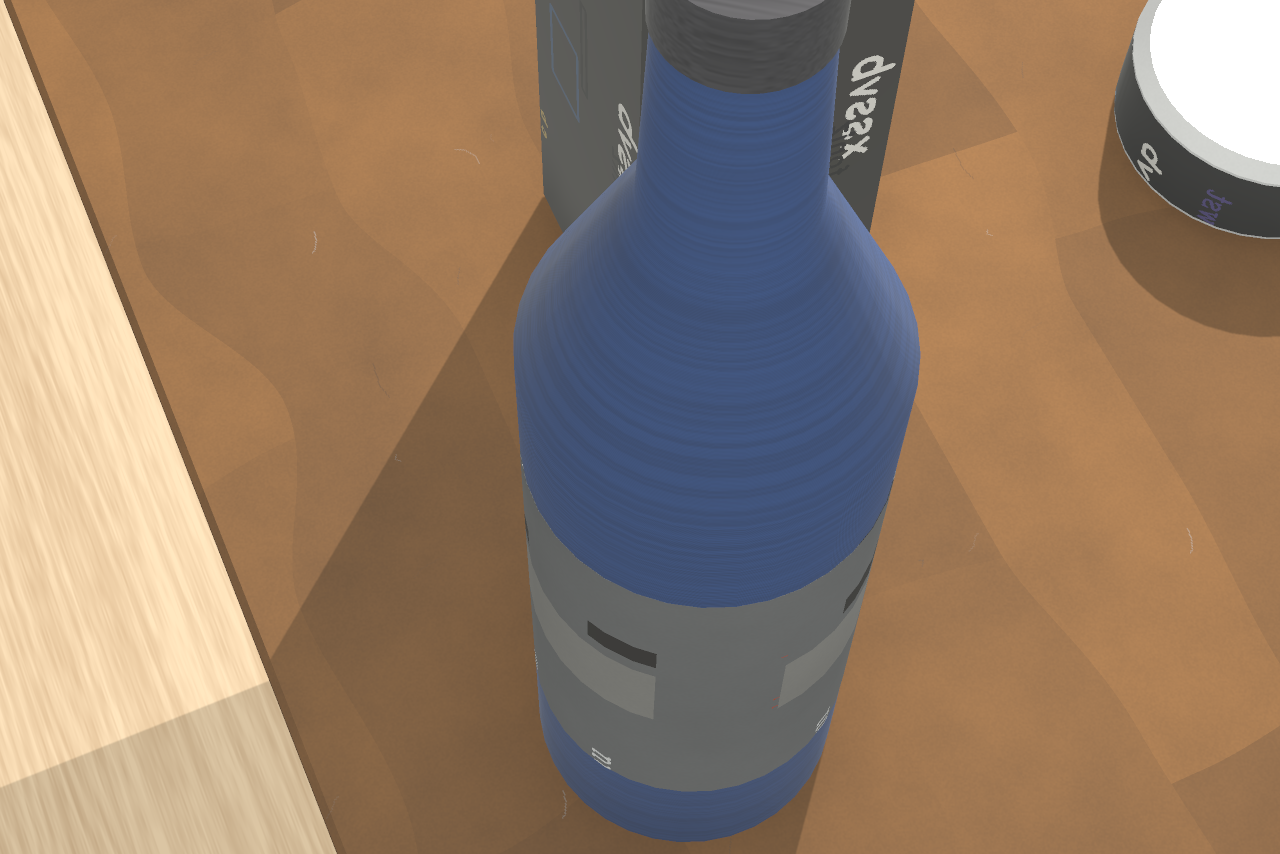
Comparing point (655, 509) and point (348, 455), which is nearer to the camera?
point (655, 509)

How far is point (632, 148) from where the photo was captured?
52.9 cm

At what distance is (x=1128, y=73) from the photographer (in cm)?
64.4

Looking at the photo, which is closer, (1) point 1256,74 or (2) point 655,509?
(2) point 655,509

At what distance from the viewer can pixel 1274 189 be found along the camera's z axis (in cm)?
62.0

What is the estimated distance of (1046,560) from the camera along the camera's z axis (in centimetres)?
59.7

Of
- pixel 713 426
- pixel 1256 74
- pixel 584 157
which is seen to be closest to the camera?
pixel 713 426

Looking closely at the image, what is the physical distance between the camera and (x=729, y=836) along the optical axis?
560 millimetres

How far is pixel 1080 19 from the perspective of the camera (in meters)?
0.683

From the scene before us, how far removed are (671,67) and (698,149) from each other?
1.6 cm

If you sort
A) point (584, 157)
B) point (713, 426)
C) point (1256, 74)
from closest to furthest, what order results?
point (713, 426) → point (584, 157) → point (1256, 74)

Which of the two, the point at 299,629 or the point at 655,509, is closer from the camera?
the point at 655,509

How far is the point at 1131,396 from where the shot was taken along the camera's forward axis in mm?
621

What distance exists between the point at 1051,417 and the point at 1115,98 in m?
0.109

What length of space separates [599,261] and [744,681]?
0.122 metres

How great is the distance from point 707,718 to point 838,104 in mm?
159

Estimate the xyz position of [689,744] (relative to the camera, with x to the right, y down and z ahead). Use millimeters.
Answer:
(11, 71, 495)

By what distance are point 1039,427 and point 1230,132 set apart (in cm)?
9.9

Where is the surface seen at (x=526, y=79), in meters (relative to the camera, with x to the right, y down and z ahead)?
(-0.034, -0.105, 0.670)

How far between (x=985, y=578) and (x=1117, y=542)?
3.8 centimetres

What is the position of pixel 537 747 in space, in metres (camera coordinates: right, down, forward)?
(-0.026, 0.083, 0.571)

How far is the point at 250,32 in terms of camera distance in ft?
2.220

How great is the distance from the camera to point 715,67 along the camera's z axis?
315 millimetres
